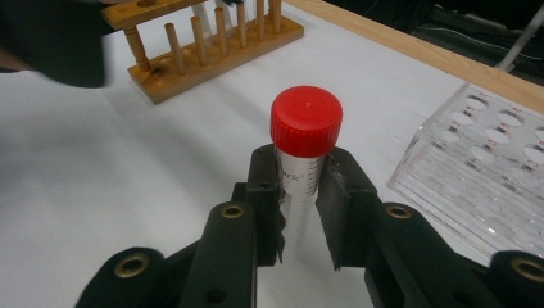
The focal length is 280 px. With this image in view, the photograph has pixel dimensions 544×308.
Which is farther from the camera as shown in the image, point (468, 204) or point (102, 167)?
point (102, 167)

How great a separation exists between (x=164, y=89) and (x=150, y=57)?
105mm

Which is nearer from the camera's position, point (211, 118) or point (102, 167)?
point (102, 167)

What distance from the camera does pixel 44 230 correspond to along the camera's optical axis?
0.720ft

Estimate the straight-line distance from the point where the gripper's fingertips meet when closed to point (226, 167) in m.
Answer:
0.16

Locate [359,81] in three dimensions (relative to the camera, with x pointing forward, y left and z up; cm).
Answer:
(34.5, -11.0, 8.9)

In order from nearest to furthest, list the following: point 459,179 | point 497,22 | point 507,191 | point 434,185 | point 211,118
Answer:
point 507,191, point 459,179, point 434,185, point 211,118, point 497,22

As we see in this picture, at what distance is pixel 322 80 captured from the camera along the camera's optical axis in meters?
0.35

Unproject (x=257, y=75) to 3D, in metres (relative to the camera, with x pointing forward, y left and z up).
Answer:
(0.355, 0.018, 0.100)

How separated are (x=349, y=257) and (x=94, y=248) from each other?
20.9cm

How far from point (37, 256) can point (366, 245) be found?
0.24 meters

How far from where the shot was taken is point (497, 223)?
0.673ft

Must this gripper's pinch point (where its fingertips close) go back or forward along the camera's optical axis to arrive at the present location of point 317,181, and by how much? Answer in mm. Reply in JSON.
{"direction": "back", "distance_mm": 19}

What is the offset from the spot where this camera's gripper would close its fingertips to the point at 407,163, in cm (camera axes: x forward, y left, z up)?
(10.7, -9.8, -0.1)

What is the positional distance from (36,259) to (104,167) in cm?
8.8

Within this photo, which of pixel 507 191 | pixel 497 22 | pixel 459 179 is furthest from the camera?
pixel 497 22

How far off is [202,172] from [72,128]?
0.16 m

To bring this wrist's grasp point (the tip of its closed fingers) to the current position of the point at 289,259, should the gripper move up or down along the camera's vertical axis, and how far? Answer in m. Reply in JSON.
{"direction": "down", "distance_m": 0.072}

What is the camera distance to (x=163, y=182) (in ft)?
0.82

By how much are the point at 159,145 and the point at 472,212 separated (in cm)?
28.0

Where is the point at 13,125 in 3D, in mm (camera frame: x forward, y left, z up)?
(297, 276, 30)

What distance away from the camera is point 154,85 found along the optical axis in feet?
1.04

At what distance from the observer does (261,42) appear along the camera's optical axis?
1.234 ft

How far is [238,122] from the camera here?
0.30 m

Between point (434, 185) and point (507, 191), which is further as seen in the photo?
point (434, 185)

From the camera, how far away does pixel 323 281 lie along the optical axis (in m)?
0.20

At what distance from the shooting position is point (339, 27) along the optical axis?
43.6 centimetres
